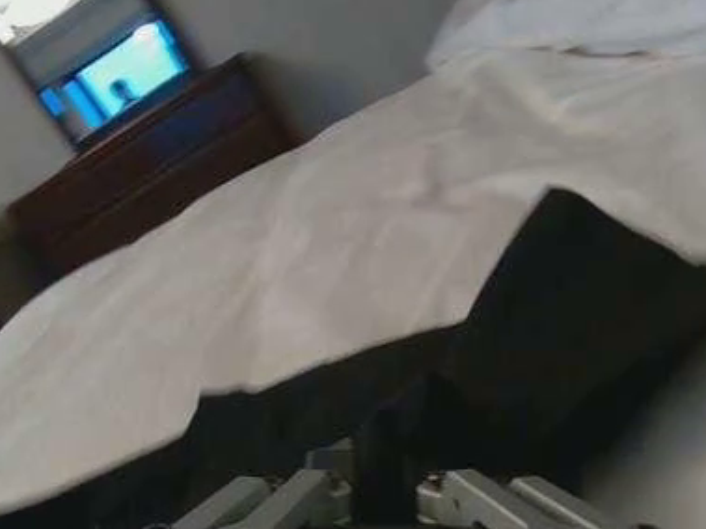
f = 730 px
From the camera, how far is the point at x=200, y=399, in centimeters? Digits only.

43

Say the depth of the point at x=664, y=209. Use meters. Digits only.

0.37

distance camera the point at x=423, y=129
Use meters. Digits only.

0.76

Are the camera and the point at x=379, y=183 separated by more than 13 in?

Yes

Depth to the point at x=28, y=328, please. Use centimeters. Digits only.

116

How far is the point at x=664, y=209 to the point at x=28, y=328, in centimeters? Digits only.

105

